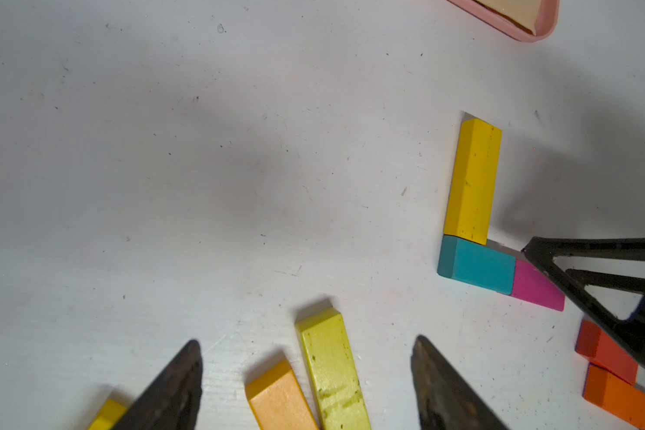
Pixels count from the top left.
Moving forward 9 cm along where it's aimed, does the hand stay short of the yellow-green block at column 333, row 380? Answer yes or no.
no
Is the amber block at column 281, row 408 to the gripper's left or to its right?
left
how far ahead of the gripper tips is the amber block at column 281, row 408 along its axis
3.5 cm
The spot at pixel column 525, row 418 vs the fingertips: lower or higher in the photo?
lower
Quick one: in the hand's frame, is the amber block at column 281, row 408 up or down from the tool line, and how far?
down by 9.7 cm
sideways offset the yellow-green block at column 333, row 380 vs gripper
right by 1.8 cm
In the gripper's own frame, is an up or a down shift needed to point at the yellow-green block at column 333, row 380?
down
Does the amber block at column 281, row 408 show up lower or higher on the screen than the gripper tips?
lower
